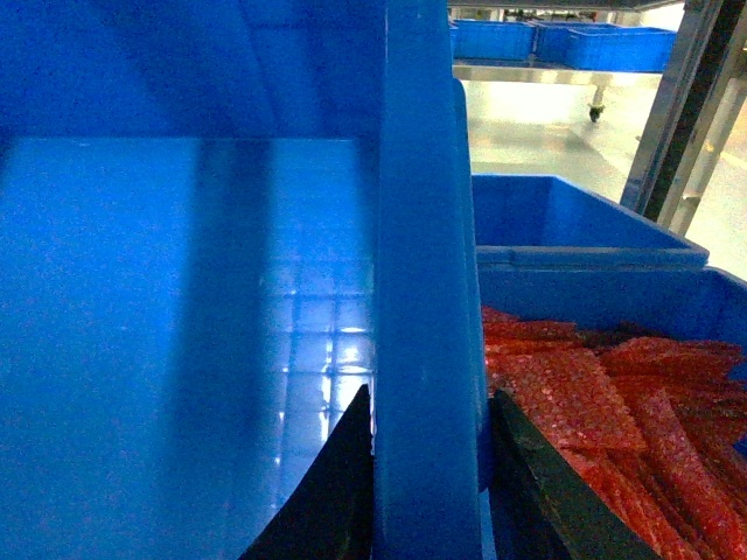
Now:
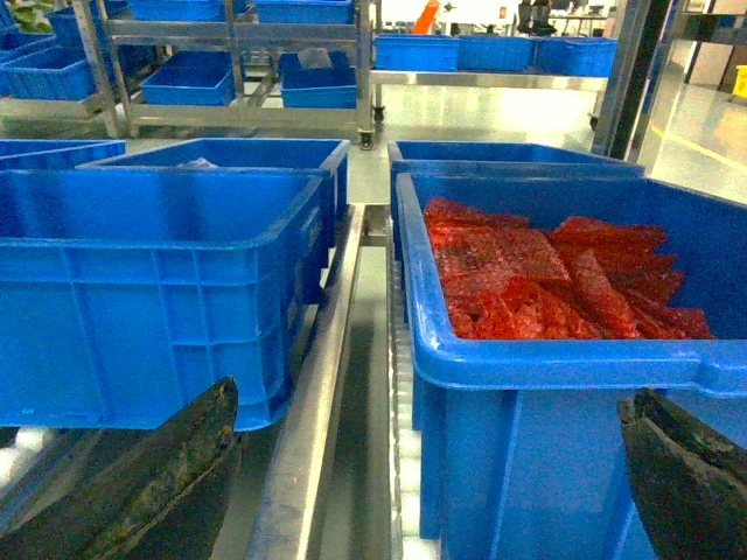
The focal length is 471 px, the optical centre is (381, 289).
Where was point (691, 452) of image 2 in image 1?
on the gripper
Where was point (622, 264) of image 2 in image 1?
[692, 393]
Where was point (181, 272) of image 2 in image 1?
out of view
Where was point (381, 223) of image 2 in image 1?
hidden
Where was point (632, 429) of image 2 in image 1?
on the gripper
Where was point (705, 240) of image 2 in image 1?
out of view
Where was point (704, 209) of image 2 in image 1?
out of view
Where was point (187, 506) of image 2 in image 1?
on the gripper
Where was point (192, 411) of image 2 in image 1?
on the gripper
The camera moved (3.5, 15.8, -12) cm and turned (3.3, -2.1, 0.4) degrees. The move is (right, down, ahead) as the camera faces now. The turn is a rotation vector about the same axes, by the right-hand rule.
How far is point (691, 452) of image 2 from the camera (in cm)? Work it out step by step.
Match in image 1: it moves with the camera, so can't triangulate
Depth by eye ≈ 7.9 cm
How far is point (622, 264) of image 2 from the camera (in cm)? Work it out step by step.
Match in image 1: (692, 393)
Lens distortion: small
Without the rotation = (692, 393) rotated by (-3.3, 2.1, -0.4) degrees = (723, 423)
Shift in y = 423 − 264 = 159 px
Pixels from centre = 423 − 289 = 134 px
Depth = (focal length × move down − pixels from centre × move ahead) / shift = (471 × 15.8 − 134 × (-12)) / 159 = (7441.8 − (-1608)) / 159 = 9049.8 / 159 = 56.9 cm
